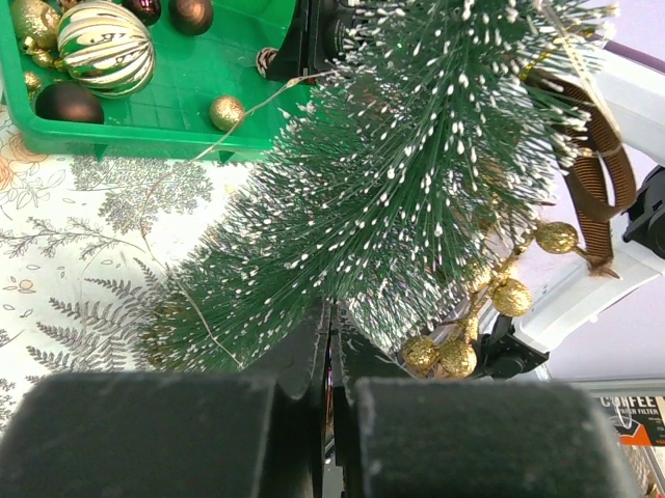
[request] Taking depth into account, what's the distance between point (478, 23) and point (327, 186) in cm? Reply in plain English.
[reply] Roughly 7.7 centimeters.
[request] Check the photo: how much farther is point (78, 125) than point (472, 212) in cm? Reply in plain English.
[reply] Depth difference is 14.5 centimeters.
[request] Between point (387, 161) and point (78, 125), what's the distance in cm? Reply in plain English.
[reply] I'd say 26.3 centimeters.
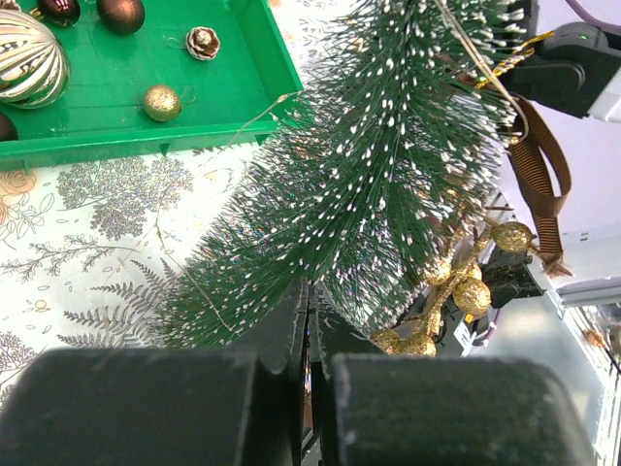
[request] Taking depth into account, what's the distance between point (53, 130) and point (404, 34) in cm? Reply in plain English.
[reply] Roughly 36.4 centimeters.
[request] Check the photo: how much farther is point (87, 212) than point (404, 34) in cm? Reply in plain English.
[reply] Depth difference is 23.3 centimeters.
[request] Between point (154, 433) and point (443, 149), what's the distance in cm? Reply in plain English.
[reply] I'd say 12.8 centimeters.
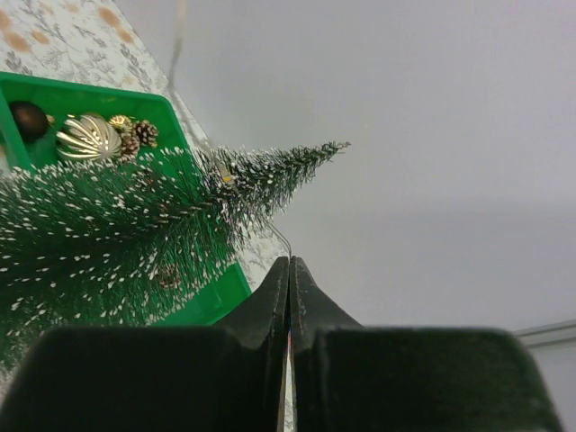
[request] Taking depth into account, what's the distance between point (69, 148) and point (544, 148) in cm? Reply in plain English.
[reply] Roughly 64.0 centimeters.
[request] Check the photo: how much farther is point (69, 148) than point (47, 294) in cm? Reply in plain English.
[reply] Depth difference is 28.5 centimeters.
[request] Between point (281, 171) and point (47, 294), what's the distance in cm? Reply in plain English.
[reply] I'd say 11.6 centimeters.
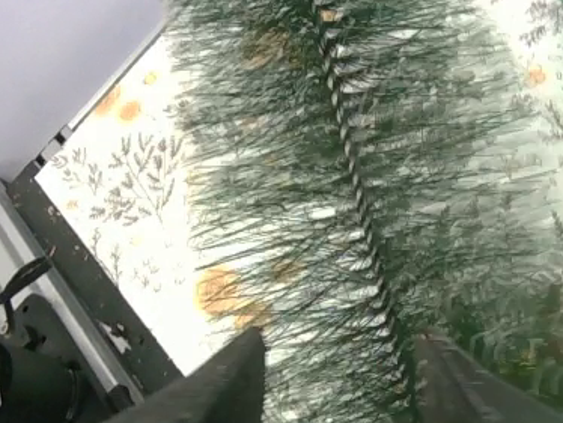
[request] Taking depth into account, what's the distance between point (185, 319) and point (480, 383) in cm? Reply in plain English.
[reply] Roughly 34.2 centimeters.
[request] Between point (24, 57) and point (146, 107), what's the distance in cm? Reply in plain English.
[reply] I'd say 15.7 centimeters.
